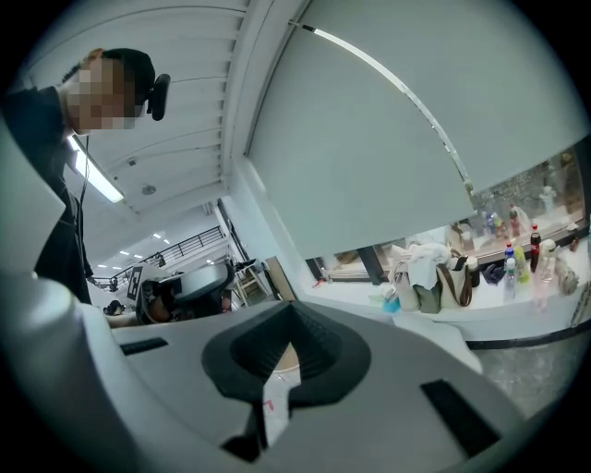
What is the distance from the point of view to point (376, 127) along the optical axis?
0.603 m

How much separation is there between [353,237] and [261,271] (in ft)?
7.102

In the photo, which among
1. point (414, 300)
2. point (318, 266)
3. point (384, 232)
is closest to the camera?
point (414, 300)

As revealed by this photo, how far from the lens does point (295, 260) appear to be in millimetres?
1809

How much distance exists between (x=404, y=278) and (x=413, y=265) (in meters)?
0.086

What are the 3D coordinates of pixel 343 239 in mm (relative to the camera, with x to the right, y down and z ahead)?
(393, 48, 1133)

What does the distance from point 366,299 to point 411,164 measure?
96.0 centimetres

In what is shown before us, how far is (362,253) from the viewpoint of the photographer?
3.544 ft

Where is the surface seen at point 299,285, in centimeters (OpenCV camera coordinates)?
(4.7, 66.1, 174.6)

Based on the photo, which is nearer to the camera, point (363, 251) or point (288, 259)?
point (363, 251)

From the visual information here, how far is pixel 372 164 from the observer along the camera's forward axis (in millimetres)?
718

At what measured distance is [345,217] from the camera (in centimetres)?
103.0

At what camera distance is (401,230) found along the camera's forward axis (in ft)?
2.370

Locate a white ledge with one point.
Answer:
(522, 320)

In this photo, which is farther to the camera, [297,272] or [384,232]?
[297,272]

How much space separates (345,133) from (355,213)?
1.797 ft

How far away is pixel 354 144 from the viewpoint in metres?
0.752

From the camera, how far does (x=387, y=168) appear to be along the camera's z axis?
66.0 cm
